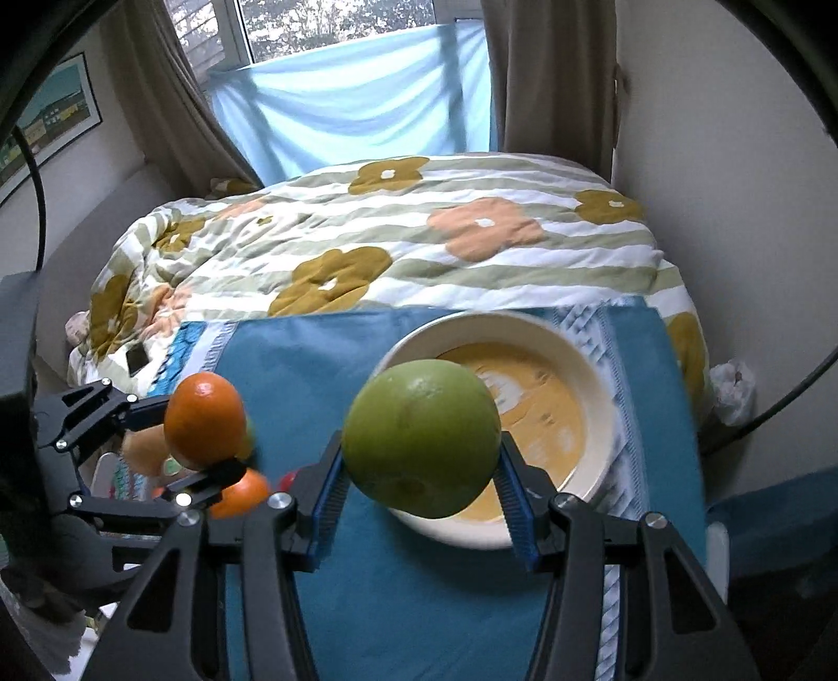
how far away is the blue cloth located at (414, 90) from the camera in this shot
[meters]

1.037m.

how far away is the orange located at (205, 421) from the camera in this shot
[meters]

0.135m.

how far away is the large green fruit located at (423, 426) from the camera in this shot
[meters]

0.086m.

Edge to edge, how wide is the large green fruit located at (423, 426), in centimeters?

4.9cm.

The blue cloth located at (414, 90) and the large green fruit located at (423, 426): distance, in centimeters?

151.3cm.

